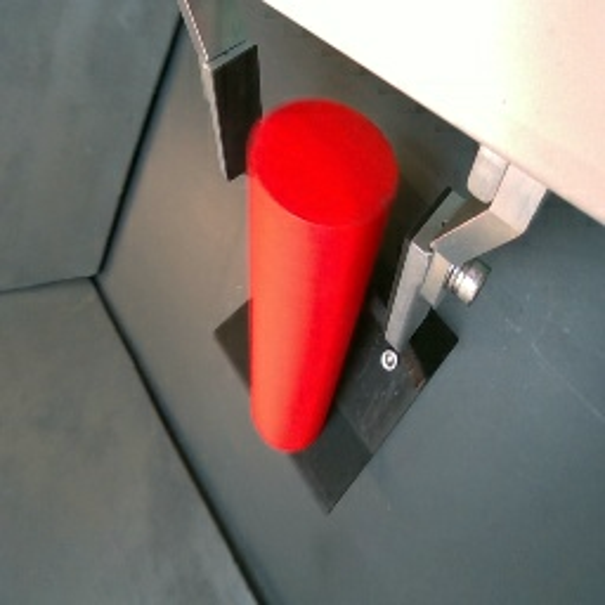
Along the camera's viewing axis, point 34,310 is 395 mm out.
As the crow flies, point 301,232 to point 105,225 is 328 mm.
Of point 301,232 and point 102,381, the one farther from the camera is point 102,381.
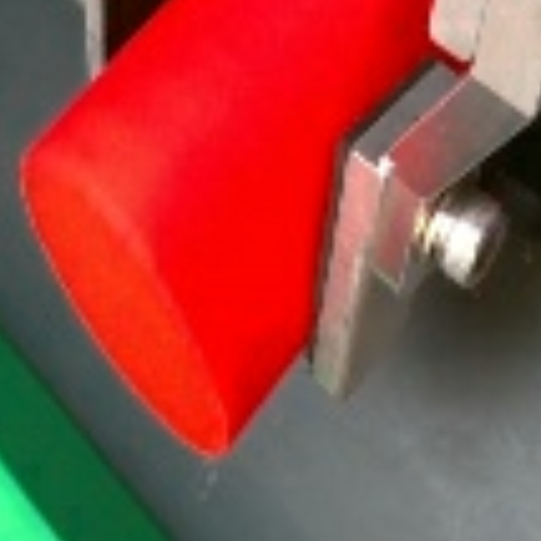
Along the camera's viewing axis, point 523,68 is 104 mm out.
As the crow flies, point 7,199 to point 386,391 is 171 mm.
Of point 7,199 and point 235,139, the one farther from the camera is point 7,199.
